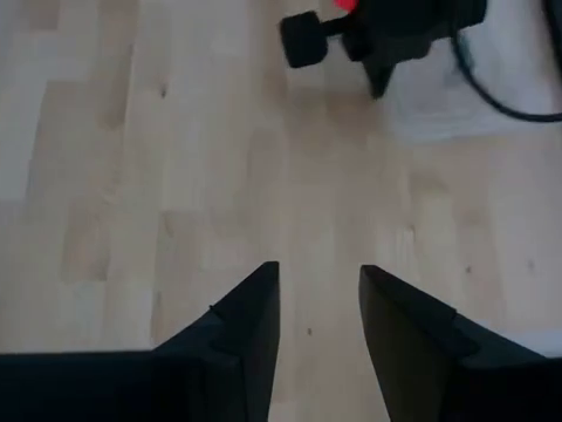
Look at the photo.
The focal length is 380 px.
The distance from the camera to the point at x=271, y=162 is 15.7 inches.
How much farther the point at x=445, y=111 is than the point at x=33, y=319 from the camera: 4.0 inches.
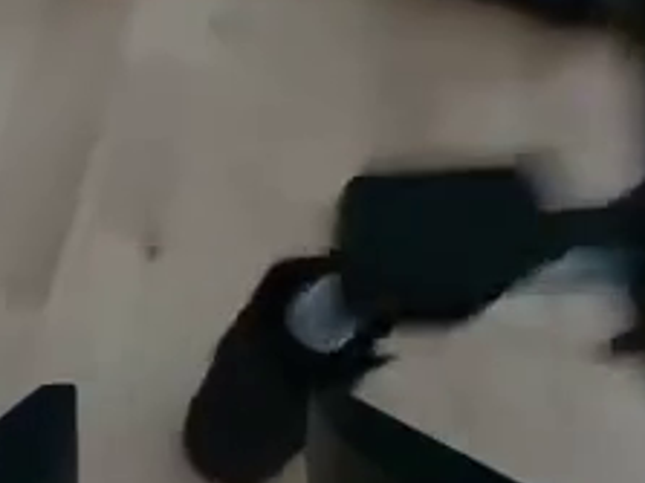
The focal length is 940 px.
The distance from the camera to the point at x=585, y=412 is 17.1 inches.
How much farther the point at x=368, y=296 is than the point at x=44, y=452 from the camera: 4.2 inches.
